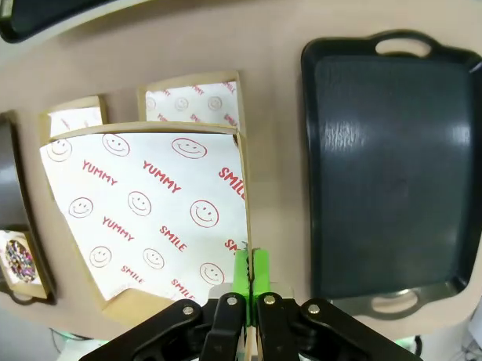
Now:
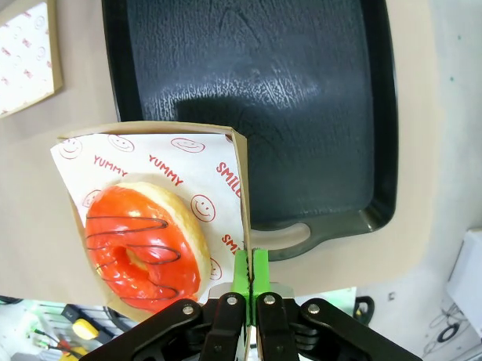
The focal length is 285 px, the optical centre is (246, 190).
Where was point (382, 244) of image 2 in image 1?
[453, 302]
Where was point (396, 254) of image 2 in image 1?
[461, 308]
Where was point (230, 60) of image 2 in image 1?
[392, 180]
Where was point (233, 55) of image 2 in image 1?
[395, 177]
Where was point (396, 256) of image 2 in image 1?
[460, 309]
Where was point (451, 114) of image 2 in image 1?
out of view
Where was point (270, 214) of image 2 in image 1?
[394, 285]
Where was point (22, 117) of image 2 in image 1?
hidden
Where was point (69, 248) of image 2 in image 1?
hidden
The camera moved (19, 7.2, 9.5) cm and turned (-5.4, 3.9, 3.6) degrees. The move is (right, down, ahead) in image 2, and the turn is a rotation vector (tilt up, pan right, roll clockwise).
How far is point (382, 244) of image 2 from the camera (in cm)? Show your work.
In image 1: (453, 302)
Lens distortion: too large to triangulate
Depth ≈ 35.3 cm
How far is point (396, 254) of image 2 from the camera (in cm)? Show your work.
In image 1: (461, 308)
Lens distortion: too large to triangulate
Depth ≈ 36.0 cm
